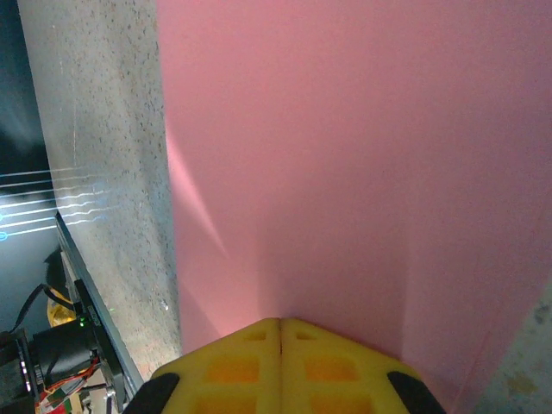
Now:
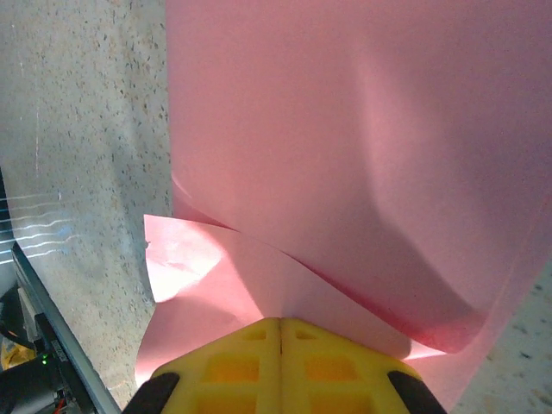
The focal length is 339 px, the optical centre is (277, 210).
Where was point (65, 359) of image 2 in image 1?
[99, 323]
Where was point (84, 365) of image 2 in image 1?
[115, 328]
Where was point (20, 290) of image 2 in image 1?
[62, 253]
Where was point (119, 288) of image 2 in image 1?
[141, 275]
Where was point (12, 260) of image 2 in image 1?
[56, 226]
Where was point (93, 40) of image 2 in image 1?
[119, 66]
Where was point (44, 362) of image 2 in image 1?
[81, 324]
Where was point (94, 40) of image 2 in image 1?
[119, 67]
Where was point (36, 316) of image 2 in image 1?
[76, 281]
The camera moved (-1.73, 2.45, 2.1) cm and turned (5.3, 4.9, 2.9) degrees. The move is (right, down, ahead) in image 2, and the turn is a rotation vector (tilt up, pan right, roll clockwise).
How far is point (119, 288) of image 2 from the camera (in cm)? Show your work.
Match in image 1: (141, 275)
Lens distortion: small
With the camera's turn undone = (141, 275) rotated by (-5.3, -4.9, -2.9) degrees = (107, 320)
Disparity in y = 320 - 288 = 32 px
Pixels from centre = 320 - 210 = 110 px
Depth = (focal length * move down - pixels from centre * move ahead) / disparity = (339 * 2.45 - 110 * 2.1) / 32 = (830.55 - 231) / 32 = 599.55 / 32 = 18.7 cm
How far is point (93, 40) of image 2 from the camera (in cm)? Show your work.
Match in image 1: (119, 66)
Lens distortion: small
With the camera's turn undone = (119, 66) rotated by (-5.3, -4.9, -2.9) degrees = (82, 105)
Disparity in y = 105 - 40 = 65 px
Pixels from centre = 105 - 210 = -105 px
Depth = (focal length * move down - pixels from centre * move ahead) / disparity = (339 * 2.45 - (-105) * 2.1) / 65 = (830.55 - (-220.5)) / 65 = 1051.05 / 65 = 16.2 cm
